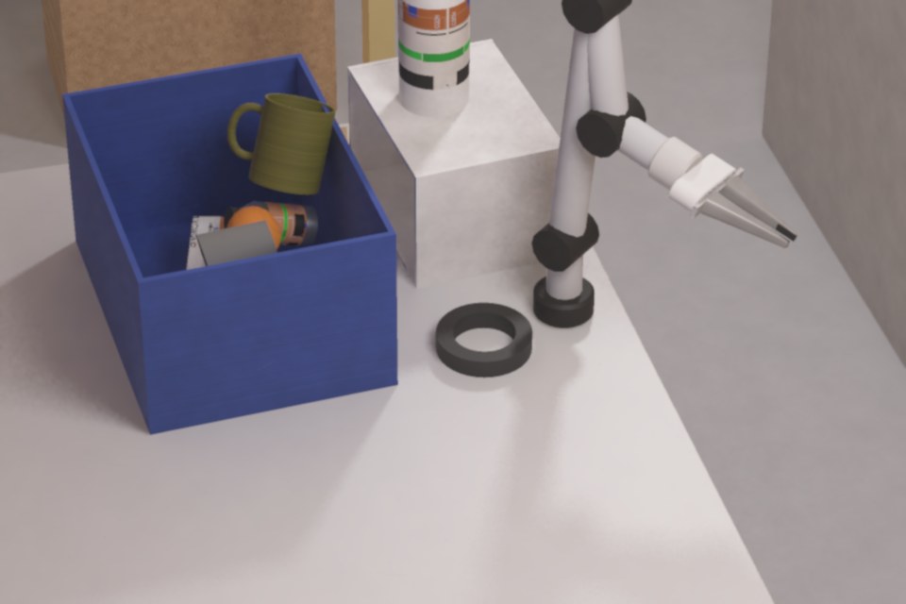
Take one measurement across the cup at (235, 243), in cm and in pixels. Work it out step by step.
Physical size ≈ 8.3 cm
Endpoints: (201, 251), (271, 236)
Size in pixels = √((271 - 201)² + (251 - 236)²) = 72 px
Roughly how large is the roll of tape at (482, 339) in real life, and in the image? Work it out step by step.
Physical size ≈ 11.3 cm
Endpoints: (436, 339), (531, 339)
Size in pixels = 531 - 436 = 95 px
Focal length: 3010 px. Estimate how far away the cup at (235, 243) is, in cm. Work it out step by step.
Depth = focal length · physical size / size in pixels = 3010 · 8.3 / 72 = 347.0 cm
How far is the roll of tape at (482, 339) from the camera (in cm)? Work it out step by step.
Depth = focal length · physical size / size in pixels = 3010 · 11.3 / 95 = 358.0 cm
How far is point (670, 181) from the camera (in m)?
3.407
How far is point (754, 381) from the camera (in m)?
4.750
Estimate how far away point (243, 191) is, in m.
3.803
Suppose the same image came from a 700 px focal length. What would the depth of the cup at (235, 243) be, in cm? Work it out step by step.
Depth = focal length · physical size / size in pixels = 700 · 8.3 / 72 = 80.7 cm
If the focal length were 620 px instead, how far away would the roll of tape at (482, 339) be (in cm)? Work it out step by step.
Depth = focal length · physical size / size in pixels = 620 · 11.3 / 95 = 73.7 cm
